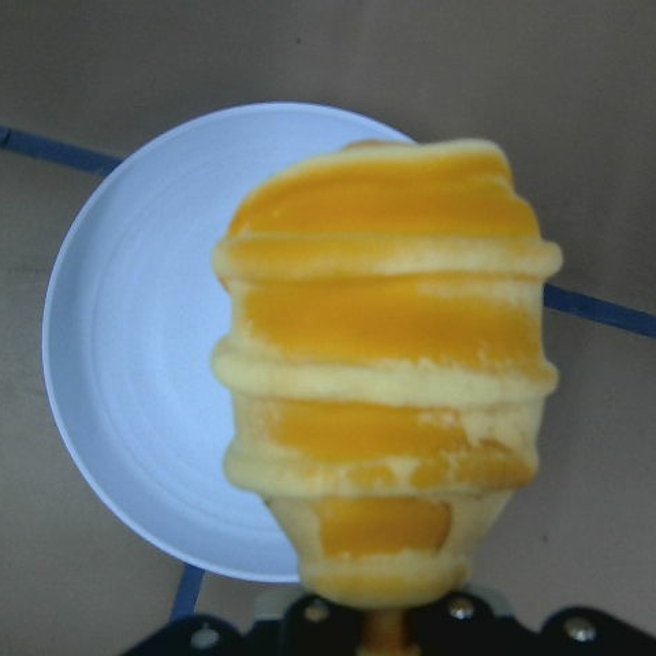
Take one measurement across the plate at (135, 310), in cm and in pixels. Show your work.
Physical size ~ 18.5 cm
Edge pixels: (145, 537), (257, 104)
Size in pixels = sqrt((257 - 145)**2 + (537 - 104)**2) = 447 px
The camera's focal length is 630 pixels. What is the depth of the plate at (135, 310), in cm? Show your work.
Depth = focal length * physical size / size in pixels = 630 * 18.5 / 447 = 26.1 cm
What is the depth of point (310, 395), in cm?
10.6
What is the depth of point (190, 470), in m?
0.283
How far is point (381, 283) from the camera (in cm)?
10.5
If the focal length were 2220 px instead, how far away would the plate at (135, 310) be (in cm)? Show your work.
Depth = focal length * physical size / size in pixels = 2220 * 18.5 / 447 = 91.9 cm
